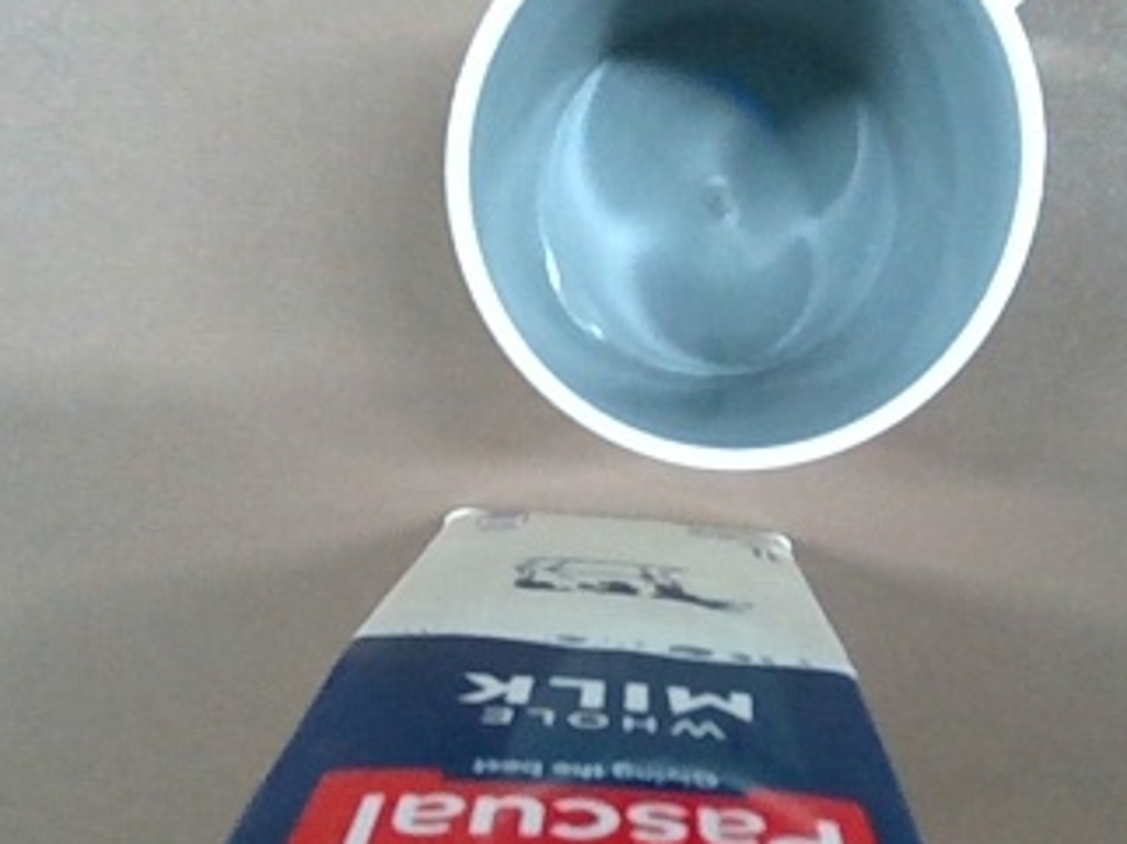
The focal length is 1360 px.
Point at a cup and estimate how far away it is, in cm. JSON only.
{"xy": [747, 120], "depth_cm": 26.8}
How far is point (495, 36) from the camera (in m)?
0.179
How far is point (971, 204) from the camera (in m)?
0.210
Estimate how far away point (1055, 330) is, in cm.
28.1
